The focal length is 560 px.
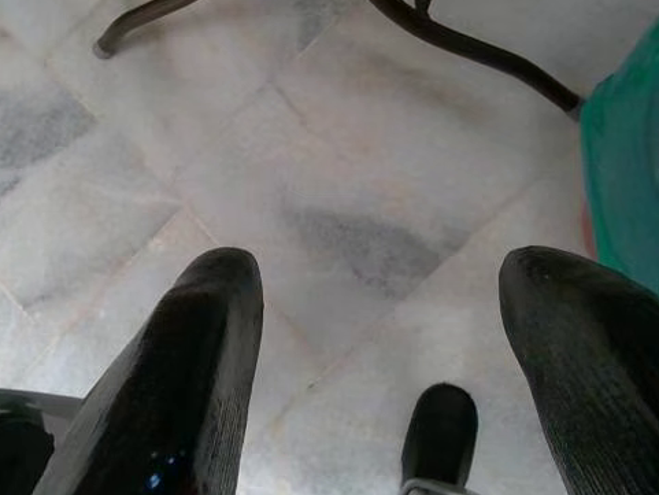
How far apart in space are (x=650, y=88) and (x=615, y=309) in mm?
396

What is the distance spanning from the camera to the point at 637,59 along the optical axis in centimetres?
43.0

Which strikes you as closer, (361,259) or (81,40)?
(361,259)

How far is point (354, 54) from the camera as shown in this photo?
723 millimetres

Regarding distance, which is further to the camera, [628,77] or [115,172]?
[115,172]

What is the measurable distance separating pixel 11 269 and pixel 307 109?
458 millimetres

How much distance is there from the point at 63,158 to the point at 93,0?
0.25 meters

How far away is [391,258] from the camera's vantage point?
2.203 ft

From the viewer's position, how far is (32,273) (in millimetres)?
734

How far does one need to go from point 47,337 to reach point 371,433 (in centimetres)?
43.4

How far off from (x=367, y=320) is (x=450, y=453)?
16.8cm

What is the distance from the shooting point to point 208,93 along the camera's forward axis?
2.441 ft

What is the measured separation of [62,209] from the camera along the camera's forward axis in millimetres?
745

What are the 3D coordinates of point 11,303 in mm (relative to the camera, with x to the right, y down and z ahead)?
(-428, 76, 731)

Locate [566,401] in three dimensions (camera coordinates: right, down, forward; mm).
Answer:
(33, 21, 79)

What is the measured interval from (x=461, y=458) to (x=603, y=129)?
35.7 centimetres

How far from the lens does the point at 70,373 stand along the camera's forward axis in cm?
70.0

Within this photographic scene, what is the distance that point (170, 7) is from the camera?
2.065 feet

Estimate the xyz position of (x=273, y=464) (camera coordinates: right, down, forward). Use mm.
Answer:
(-65, 250, 647)

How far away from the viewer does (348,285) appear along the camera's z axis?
2.205 feet

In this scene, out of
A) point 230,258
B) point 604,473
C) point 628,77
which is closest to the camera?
point 604,473

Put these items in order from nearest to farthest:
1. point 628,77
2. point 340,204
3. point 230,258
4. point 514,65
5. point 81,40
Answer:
1. point 230,258
2. point 628,77
3. point 514,65
4. point 340,204
5. point 81,40
